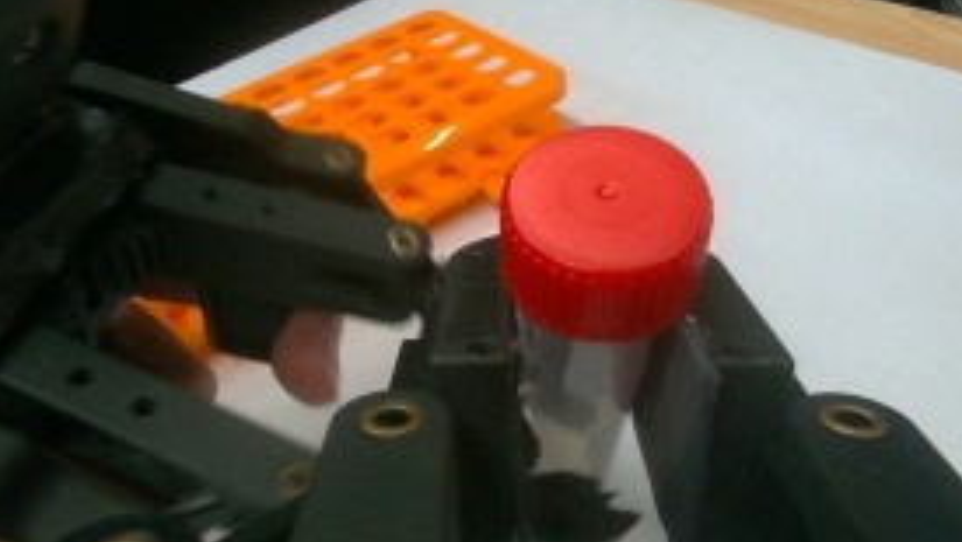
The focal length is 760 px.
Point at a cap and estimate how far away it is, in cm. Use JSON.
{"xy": [603, 243], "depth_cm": 6.8}
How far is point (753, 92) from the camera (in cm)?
40.2
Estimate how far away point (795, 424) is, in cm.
6.7
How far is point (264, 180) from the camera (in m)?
0.14
